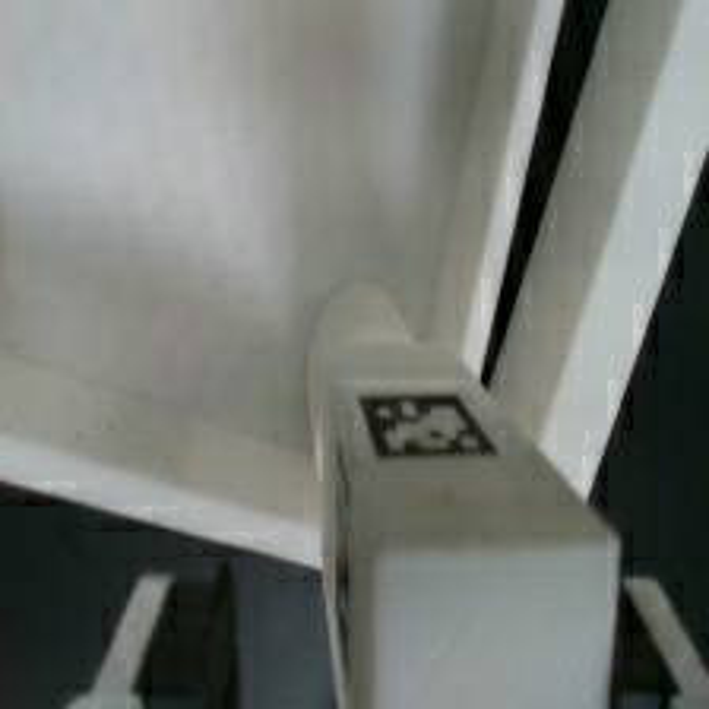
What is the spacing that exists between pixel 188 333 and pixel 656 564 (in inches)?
7.19

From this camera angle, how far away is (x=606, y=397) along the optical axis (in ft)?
0.464

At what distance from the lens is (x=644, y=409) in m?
0.183

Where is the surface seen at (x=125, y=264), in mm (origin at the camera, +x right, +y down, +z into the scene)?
(-64, -13, 136)

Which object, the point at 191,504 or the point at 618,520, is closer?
the point at 191,504

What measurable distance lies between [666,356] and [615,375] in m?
0.056

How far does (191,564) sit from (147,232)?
62 millimetres

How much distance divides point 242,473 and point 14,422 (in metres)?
0.055

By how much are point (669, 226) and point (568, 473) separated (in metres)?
0.046

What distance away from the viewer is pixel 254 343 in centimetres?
14.7

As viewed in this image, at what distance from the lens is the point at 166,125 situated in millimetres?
131

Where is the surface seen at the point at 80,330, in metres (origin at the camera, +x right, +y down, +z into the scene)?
(-0.076, -0.003, 0.137)

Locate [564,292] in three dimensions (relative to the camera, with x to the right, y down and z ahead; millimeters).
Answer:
(59, -9, 145)

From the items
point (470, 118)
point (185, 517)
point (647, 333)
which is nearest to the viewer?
point (185, 517)

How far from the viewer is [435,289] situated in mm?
152

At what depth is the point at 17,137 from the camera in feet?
0.413

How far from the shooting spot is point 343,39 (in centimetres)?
13.6

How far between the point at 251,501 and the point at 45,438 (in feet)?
0.165

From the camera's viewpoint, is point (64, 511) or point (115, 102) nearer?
point (115, 102)

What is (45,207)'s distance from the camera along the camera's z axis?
5.12 inches

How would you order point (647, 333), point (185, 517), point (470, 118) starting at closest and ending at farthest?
point (185, 517), point (470, 118), point (647, 333)

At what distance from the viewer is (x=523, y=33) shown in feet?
0.409

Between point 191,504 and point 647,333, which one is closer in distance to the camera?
point 191,504
